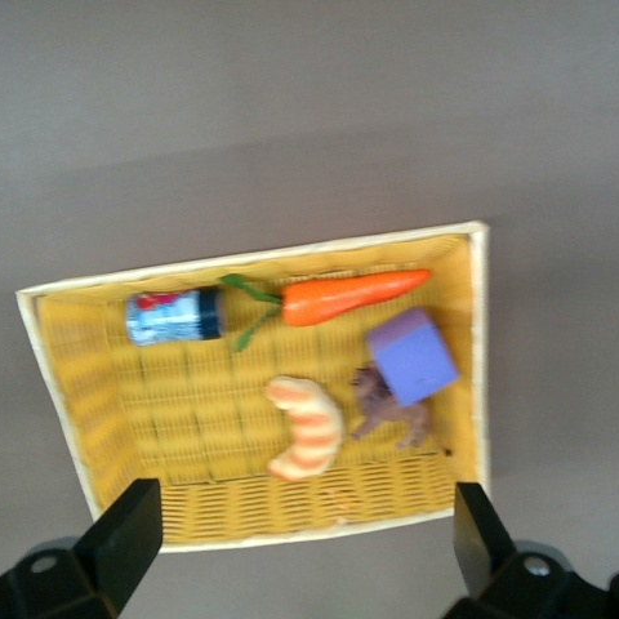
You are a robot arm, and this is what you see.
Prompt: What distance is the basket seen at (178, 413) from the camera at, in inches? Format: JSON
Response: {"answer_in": 20.3}

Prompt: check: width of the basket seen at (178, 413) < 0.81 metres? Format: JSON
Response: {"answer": true}

